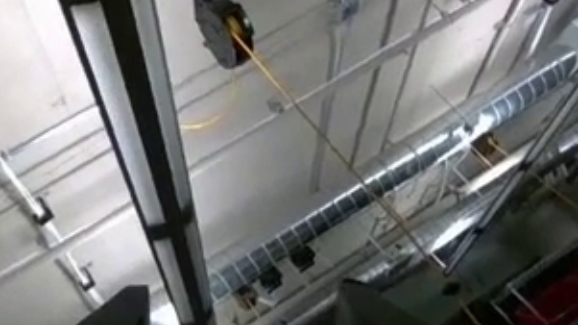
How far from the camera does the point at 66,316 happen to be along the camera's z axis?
3.871 metres

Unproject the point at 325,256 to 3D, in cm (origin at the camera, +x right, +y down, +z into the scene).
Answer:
(29.6, 82.6, 553.2)

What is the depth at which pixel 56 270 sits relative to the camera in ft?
11.403

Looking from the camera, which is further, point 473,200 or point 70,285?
point 473,200

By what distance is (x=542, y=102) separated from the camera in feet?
18.092

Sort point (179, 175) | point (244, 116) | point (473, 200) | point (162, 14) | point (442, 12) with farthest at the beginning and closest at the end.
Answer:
point (473, 200), point (442, 12), point (244, 116), point (162, 14), point (179, 175)

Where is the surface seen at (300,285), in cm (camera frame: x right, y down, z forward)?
(8.3, 107.5, 547.1)

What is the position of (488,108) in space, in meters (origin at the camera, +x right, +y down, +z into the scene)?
(1.482, -0.398, 5.103)

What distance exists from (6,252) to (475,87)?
3.766 meters

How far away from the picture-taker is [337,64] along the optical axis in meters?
3.866

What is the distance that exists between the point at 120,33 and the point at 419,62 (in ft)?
10.805

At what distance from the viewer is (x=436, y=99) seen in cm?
499.5

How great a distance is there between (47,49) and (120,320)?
254.5 cm

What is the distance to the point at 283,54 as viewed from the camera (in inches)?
136.20

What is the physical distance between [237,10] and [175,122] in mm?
926

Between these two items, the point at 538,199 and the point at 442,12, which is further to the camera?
the point at 538,199

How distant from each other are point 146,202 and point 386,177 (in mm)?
3085

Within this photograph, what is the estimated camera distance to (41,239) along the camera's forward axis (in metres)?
3.232

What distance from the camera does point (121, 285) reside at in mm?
4115

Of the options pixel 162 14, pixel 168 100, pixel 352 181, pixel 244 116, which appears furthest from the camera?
pixel 352 181

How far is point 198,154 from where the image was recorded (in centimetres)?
361.0

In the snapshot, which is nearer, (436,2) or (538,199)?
(436,2)

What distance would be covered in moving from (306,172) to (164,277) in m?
2.064
